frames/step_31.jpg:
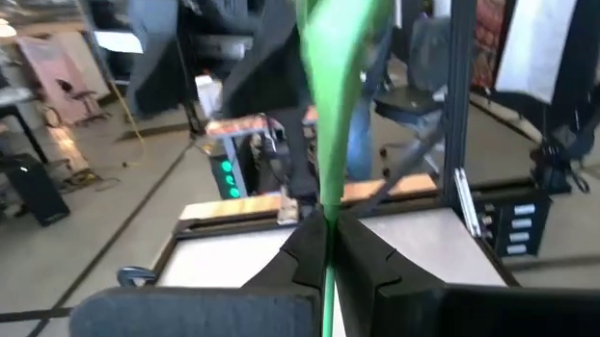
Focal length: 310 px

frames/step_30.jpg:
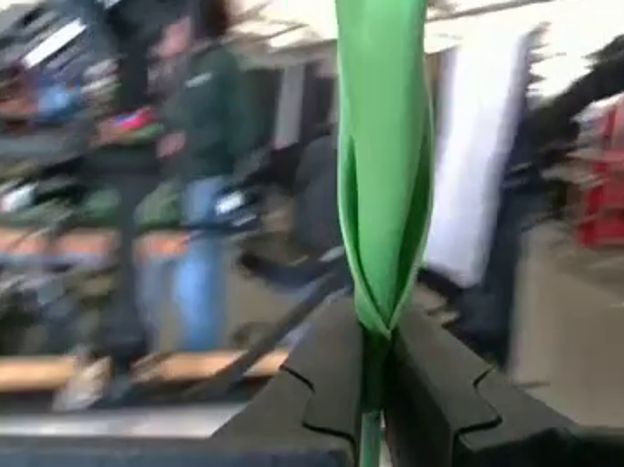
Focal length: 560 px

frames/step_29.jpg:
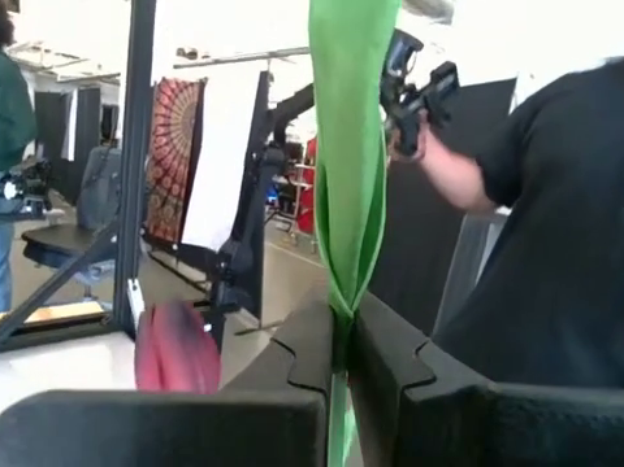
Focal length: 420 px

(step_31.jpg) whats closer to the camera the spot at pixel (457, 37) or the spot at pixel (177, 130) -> The spot at pixel (457, 37)
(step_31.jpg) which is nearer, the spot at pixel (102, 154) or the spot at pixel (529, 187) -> The spot at pixel (529, 187)
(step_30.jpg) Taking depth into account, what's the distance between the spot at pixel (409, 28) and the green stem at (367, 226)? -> Approx. 3.1 centimeters
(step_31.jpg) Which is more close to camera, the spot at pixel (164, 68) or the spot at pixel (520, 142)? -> The spot at pixel (164, 68)
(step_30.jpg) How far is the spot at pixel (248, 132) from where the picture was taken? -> Approx. 199.4 centimeters
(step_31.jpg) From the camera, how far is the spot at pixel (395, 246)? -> Approx. 69.3 centimeters
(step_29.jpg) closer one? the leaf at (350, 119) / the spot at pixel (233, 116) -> The leaf at (350, 119)
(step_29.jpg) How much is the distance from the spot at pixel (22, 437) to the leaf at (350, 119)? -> Approx. 7.3 centimeters
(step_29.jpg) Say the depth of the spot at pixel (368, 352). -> Approx. 7.5 centimeters
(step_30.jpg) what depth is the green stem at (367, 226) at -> Approx. 9.1 centimeters
